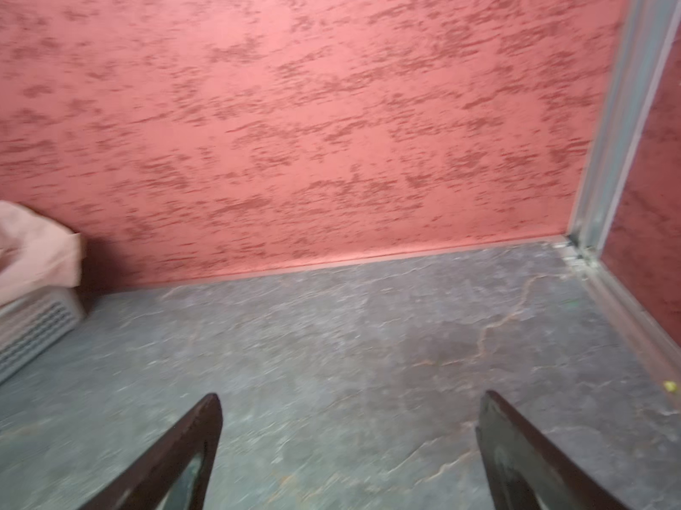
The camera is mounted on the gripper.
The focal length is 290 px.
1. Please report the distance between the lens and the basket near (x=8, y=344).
47.2cm.
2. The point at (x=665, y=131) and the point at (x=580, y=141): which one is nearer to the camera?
The point at (x=665, y=131).
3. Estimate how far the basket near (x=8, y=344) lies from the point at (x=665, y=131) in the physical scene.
94.5cm.
